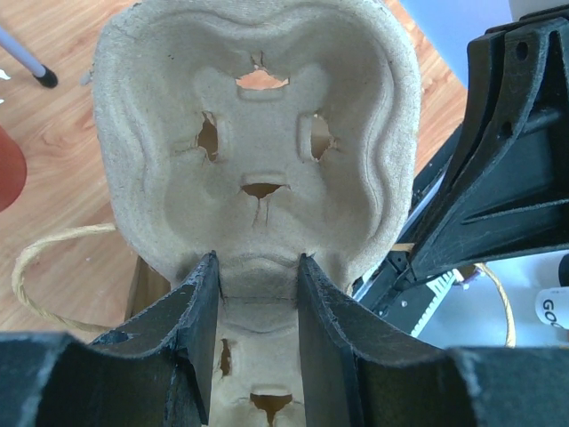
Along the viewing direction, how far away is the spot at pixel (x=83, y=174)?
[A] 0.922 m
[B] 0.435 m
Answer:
B
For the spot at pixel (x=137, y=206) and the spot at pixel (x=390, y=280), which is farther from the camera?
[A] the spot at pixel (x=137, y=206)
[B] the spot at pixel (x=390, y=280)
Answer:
B
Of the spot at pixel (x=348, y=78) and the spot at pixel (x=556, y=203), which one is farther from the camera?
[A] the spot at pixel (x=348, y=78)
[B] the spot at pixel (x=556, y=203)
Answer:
B
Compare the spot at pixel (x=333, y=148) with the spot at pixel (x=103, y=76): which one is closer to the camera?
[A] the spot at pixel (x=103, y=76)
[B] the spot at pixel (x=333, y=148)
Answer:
A
